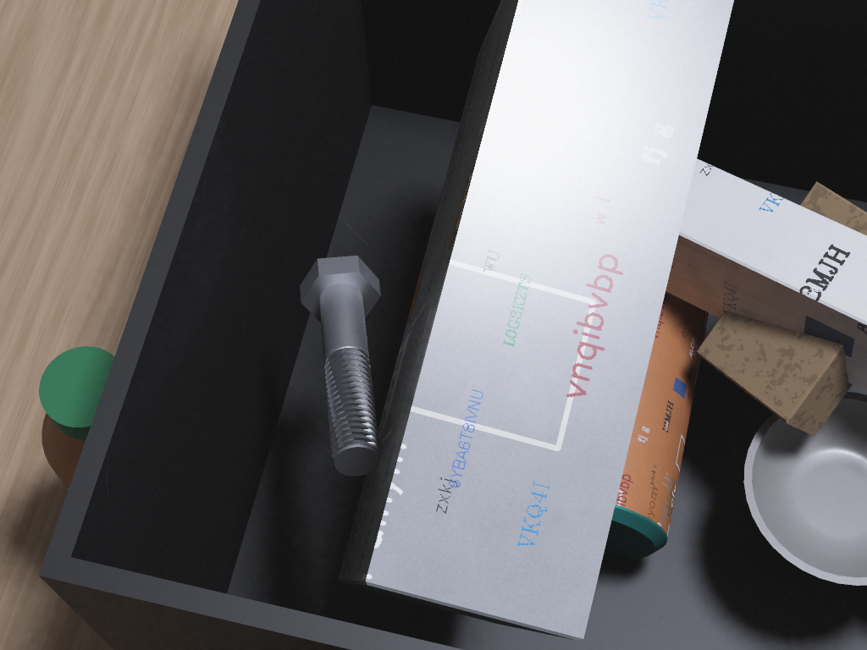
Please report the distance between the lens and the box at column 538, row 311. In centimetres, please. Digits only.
42.1
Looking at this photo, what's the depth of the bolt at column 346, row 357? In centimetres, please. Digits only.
51.9
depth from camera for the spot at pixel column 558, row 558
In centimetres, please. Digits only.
41.1
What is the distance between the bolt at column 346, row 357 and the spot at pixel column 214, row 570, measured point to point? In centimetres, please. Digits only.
13.2
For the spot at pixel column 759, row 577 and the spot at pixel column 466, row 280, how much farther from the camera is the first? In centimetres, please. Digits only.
21.4
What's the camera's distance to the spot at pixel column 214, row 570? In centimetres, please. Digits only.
60.3
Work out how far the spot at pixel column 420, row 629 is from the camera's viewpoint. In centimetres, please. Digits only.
62.8
